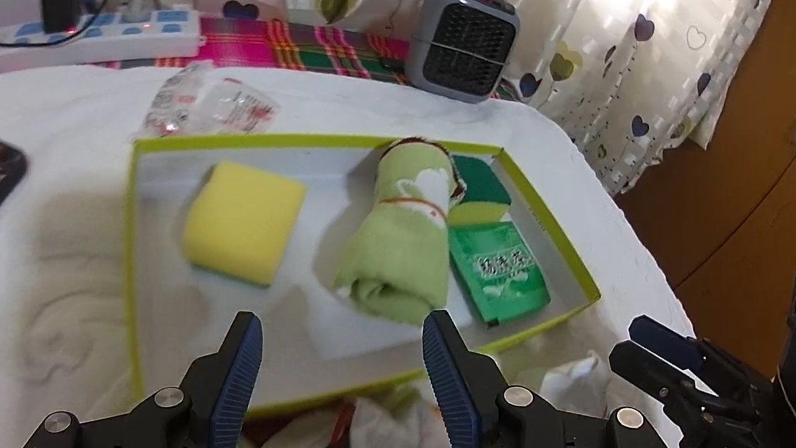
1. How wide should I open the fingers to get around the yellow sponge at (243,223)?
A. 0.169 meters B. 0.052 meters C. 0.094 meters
B
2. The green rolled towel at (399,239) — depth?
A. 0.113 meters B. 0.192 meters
B
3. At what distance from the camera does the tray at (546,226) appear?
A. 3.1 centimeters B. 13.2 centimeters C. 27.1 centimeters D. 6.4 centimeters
C
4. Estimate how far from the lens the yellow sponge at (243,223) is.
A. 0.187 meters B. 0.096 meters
A
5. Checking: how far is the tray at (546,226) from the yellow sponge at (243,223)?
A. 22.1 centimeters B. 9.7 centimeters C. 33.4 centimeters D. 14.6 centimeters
A
